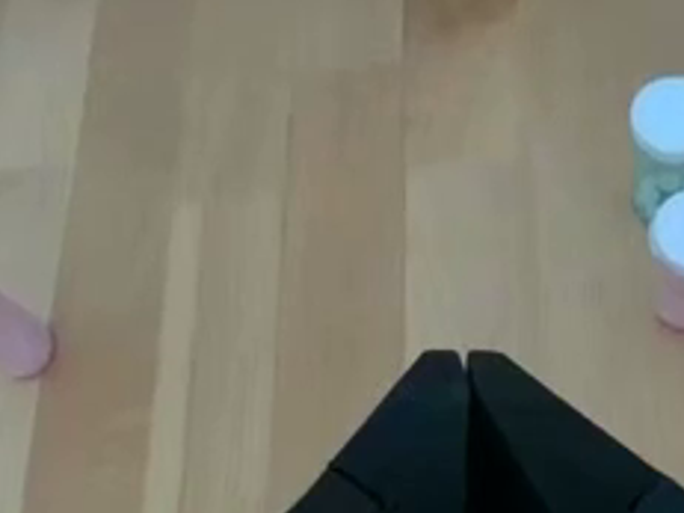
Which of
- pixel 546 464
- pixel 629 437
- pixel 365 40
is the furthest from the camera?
pixel 365 40

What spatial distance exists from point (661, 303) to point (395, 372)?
0.306ft

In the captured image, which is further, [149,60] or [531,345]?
[149,60]

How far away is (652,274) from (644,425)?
53 mm

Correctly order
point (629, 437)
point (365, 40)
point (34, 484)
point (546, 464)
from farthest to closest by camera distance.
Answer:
point (365, 40), point (34, 484), point (629, 437), point (546, 464)

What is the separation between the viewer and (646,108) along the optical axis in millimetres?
285

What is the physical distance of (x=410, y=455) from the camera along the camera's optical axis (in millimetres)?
78

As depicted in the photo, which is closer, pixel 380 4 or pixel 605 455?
pixel 605 455

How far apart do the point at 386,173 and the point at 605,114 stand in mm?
86

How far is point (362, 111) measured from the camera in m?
0.382

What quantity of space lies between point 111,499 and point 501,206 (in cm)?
17.6

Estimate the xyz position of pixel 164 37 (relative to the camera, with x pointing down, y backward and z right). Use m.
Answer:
(-0.096, -0.422, -0.078)

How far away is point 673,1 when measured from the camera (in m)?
0.367

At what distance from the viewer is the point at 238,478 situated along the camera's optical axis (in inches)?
13.24

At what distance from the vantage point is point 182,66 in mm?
414

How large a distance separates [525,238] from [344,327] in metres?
0.073

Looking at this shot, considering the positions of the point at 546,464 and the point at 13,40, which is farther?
the point at 13,40

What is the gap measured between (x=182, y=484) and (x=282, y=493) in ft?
0.122

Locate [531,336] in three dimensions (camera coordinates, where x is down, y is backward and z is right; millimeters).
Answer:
(28, -330, 66)

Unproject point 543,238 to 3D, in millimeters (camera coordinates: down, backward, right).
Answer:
(-6, -343, 73)

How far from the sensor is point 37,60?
0.436 metres

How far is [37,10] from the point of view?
447 mm

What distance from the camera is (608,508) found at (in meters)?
0.068
